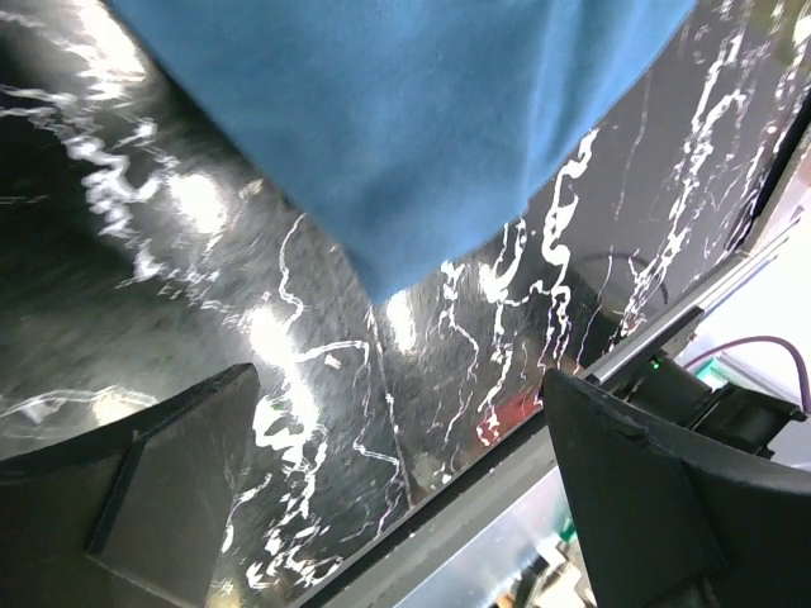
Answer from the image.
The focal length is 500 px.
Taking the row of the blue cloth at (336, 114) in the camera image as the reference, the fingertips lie below it.
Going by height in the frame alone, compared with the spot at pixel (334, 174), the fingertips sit lower.
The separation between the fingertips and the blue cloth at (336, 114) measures 7.4 centimetres.
